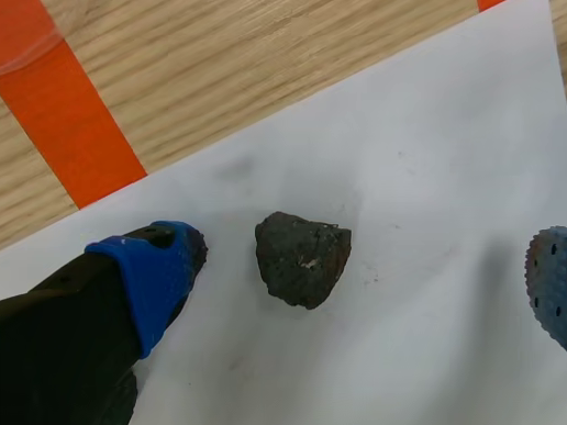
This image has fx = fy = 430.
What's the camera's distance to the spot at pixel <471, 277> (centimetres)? 13.5
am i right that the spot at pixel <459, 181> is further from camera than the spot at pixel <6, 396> Yes
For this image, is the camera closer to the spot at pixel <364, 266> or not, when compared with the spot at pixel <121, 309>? No
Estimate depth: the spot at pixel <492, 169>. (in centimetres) 12.5
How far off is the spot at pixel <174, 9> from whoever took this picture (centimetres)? 10.7
